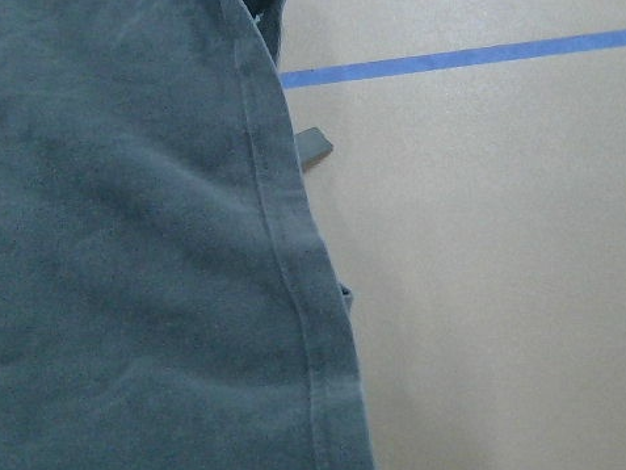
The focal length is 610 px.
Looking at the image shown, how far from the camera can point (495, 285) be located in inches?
11.18

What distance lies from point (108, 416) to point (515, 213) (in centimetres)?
20.8

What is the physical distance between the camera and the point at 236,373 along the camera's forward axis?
271mm

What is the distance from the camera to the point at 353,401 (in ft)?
0.813

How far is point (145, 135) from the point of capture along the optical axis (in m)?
0.310

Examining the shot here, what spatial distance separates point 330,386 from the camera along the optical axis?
0.261 m

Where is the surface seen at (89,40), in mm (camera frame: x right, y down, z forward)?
(-123, -107, 334)

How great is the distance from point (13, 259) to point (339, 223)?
0.158 meters

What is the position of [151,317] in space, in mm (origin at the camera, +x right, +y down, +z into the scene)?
(-74, 37, 283)

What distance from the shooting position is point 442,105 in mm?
315

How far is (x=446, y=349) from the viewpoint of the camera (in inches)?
10.92

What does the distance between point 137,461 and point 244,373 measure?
2.17 inches

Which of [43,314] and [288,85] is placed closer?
[43,314]

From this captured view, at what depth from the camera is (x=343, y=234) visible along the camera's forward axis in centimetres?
29.9

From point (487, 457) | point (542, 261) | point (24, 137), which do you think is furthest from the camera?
point (24, 137)

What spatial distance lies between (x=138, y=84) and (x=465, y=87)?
0.570 feet

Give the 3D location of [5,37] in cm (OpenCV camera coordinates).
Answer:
(-17.0, -10.9, 33.6)

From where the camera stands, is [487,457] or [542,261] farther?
[542,261]

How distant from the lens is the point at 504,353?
0.900ft

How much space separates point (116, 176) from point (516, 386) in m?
0.211

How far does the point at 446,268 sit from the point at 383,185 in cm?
5.2

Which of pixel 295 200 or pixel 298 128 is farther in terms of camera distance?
pixel 298 128

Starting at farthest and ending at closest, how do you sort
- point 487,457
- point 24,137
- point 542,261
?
point 24,137, point 542,261, point 487,457
